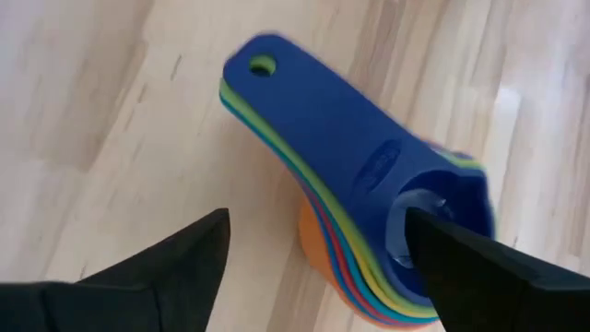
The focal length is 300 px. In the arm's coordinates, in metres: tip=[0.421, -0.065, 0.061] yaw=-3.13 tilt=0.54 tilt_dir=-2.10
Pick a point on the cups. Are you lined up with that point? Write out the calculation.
Cups: pixel (369, 212)
Where the gripper would land: (319, 217)
Error right in the picture: about 0.015 m
Error up in the picture: about 0.002 m
Picture right, in the arm's axes = (cos(yaw), sin(yaw)) = (cos(-3.13), sin(-3.13)) = (-1.000, -0.012)
Picture up, in the arm's axes = (-sin(yaw), cos(yaw)) = (0.012, -1.000)
Move = error right * picture right + error up * picture up = 0.015 * (-1.000, -0.012) + 0.002 * (0.012, -1.000) = (-0.015, -0.002) m
Target = tip + move = (0.421, -0.065) + (-0.015, -0.002) = (0.406, -0.067) m
Length of the move = sqrt((-0.015)^2 + (-0.002)^2) = 0.015 m
Lined up (within 0.02 m)? 0.015 < 0.02, so yes
